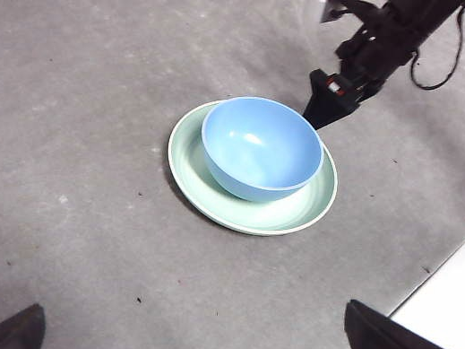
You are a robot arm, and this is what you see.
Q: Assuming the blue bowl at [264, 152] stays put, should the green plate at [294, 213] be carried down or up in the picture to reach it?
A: up
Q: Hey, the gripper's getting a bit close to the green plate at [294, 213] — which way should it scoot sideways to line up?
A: right
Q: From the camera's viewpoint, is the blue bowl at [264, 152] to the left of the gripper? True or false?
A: false
